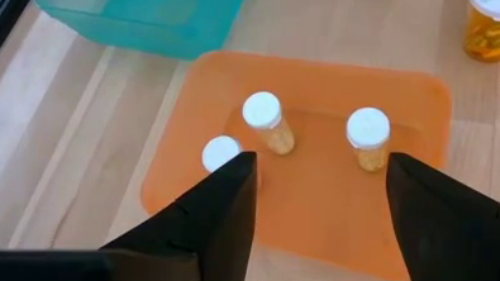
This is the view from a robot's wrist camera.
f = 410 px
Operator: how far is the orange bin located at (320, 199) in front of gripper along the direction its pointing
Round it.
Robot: 17cm.
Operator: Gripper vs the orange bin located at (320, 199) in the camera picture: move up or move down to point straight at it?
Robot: Down.
